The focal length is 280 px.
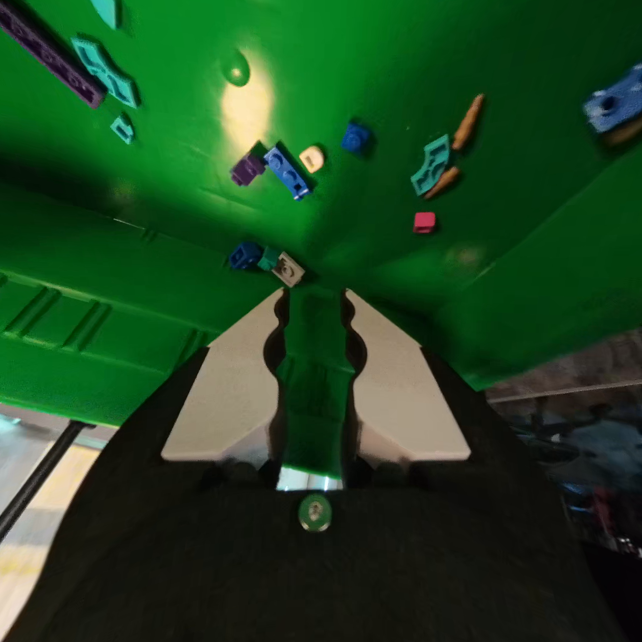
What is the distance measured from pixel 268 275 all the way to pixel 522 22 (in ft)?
0.447

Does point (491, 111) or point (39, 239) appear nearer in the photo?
point (491, 111)

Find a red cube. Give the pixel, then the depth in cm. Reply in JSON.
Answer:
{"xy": [424, 222], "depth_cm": 12.3}

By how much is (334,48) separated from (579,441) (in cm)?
287.9

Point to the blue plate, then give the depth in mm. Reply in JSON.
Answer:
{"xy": [289, 173], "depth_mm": 112}

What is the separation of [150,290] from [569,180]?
186 mm

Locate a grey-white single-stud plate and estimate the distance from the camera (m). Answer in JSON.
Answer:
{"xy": [288, 273], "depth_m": 0.160}

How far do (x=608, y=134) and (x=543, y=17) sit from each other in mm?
40

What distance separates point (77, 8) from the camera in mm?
88

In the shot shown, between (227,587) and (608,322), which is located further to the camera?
(608,322)

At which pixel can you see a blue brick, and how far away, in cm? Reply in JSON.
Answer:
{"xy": [242, 255], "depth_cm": 15.4}

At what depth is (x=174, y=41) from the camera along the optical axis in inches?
3.54

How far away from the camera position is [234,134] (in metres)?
0.110

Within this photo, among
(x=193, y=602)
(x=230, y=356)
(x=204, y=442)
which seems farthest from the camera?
(x=230, y=356)

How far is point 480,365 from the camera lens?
139 mm

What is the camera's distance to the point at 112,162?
0.129m

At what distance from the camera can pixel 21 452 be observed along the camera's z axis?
5.559 feet

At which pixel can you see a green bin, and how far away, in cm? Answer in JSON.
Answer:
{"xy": [91, 329], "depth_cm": 13.1}

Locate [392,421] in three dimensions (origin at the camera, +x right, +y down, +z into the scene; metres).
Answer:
(0.018, 0.025, 0.071)

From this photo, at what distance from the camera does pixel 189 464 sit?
0.061 m

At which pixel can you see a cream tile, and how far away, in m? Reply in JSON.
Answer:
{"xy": [311, 159], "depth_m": 0.108}

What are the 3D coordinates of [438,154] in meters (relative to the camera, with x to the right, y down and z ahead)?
(0.042, -0.060, 0.101)

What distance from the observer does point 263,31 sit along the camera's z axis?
0.277 feet
